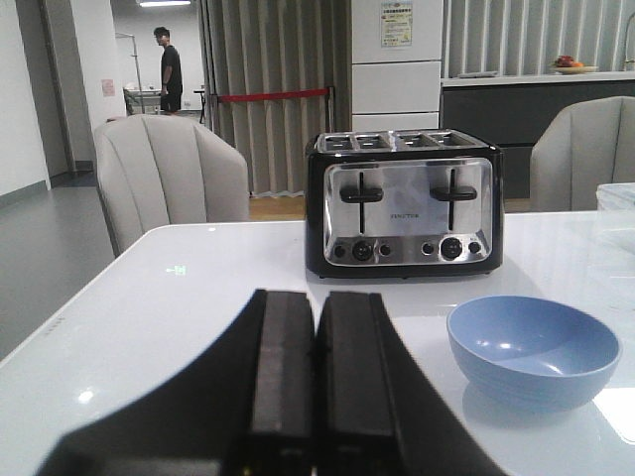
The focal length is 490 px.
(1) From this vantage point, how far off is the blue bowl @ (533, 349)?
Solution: Approx. 0.459 m.
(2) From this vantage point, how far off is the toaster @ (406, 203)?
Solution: Approx. 0.625 m.
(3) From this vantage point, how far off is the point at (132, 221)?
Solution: Approx. 1.461 m.
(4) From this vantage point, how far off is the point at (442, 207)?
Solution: Approx. 0.626 m.
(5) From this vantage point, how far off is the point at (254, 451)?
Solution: Approx. 0.070 m.
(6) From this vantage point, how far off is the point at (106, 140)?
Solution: Approx. 1.434 m.
